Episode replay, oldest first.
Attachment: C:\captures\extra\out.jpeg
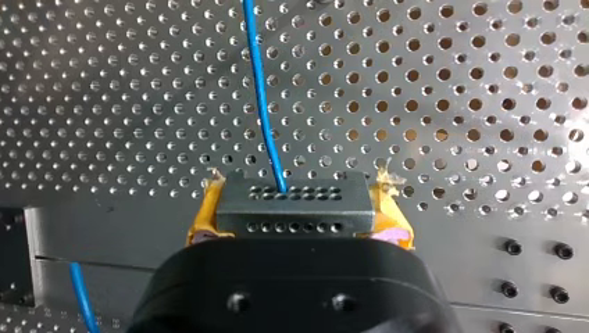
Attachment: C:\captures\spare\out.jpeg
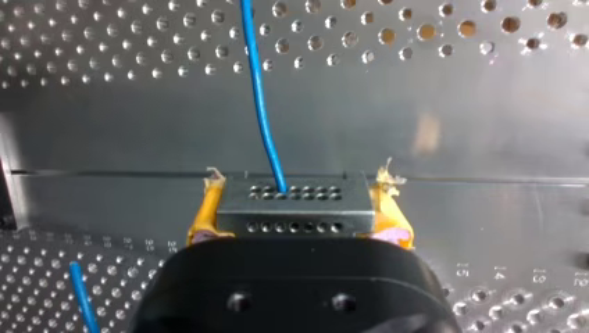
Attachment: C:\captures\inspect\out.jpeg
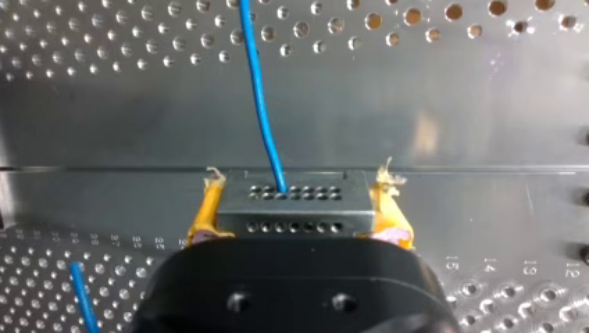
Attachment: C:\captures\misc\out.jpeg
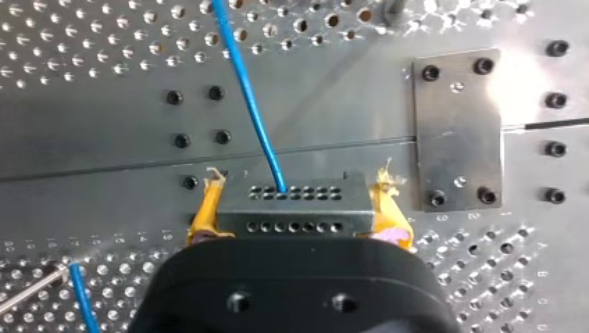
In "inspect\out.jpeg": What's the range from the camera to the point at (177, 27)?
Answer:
about 25.6cm
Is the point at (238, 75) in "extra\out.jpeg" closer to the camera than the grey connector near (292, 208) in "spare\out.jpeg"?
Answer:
nope
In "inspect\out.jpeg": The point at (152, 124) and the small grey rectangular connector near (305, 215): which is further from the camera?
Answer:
the point at (152, 124)
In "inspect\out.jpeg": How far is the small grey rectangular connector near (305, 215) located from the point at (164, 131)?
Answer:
about 19.3cm
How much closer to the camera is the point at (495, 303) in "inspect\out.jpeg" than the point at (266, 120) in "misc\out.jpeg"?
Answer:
5.2cm
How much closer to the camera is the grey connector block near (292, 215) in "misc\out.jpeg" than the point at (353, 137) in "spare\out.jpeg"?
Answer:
13.0cm
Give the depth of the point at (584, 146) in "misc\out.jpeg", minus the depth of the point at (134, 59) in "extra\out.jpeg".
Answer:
-8.5cm
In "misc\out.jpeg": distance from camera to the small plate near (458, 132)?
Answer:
about 26.4cm
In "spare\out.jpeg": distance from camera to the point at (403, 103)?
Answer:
about 22.8cm
